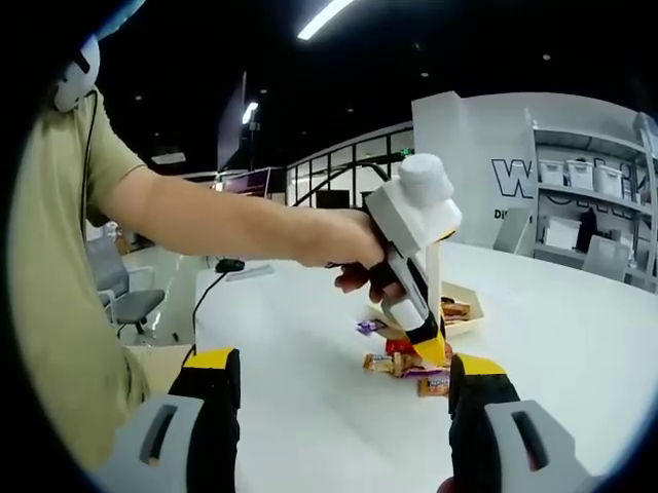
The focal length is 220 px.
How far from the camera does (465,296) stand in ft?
1.22

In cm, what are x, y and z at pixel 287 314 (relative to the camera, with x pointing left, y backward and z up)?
(9.5, -37.1, -10.6)

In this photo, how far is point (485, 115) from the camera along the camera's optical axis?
185.4cm

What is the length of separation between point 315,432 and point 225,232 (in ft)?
0.65

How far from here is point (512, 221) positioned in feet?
4.13

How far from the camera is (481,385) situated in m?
0.06

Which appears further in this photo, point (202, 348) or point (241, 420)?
point (202, 348)

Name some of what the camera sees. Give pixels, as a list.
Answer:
- ceiling light strip (327, 17)

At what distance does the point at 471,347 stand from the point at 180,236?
14.95 inches

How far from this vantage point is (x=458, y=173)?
228.0cm

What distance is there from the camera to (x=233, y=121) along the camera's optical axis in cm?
73.0

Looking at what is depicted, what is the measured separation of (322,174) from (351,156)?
83.7cm

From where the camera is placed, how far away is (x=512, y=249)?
3.651ft

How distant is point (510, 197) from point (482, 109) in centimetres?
122.9

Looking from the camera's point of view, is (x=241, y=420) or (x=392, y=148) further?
(x=392, y=148)

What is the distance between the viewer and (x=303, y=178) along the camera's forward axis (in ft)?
16.75

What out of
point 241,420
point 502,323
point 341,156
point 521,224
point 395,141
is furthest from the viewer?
point 341,156

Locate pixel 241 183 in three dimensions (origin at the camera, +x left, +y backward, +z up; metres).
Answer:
(0.518, -0.999, 0.379)
